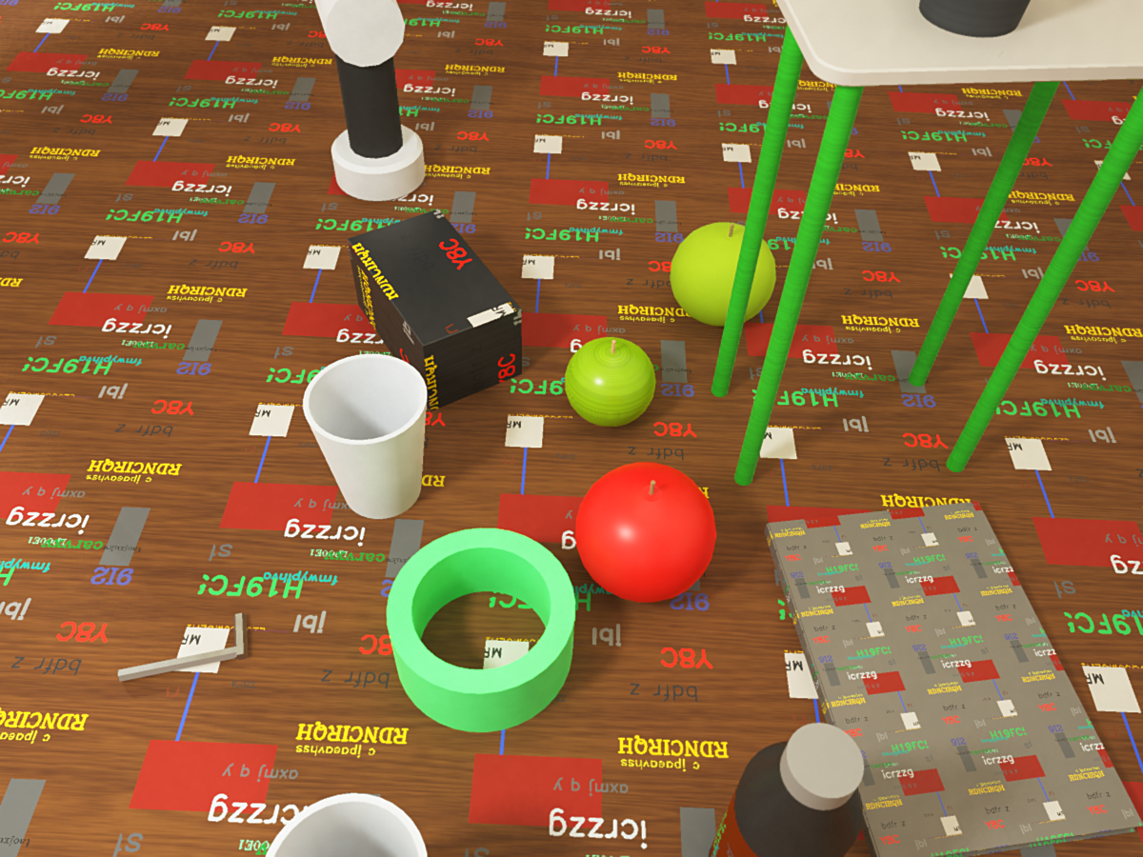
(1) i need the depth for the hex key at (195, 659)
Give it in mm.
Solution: around 549 mm
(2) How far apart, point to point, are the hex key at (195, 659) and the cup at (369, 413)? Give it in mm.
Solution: around 179 mm
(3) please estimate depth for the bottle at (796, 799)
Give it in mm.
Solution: around 382 mm
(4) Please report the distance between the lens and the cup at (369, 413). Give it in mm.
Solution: around 623 mm
